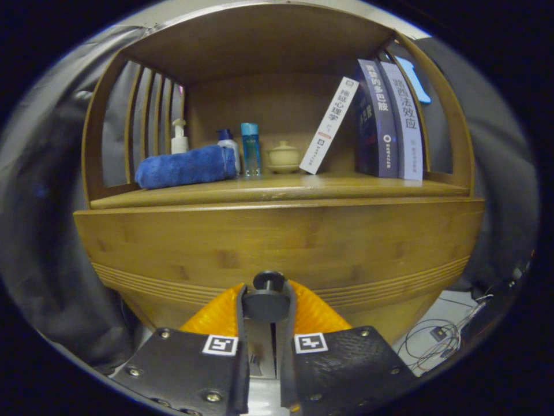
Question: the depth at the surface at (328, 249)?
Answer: 0.158 m.

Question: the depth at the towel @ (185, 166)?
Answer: 0.259 m.

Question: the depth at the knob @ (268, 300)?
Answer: 0.111 m.

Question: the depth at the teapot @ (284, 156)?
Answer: 0.386 m.

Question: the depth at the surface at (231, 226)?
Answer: 0.155 m.

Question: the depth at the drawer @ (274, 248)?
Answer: 0.158 m.

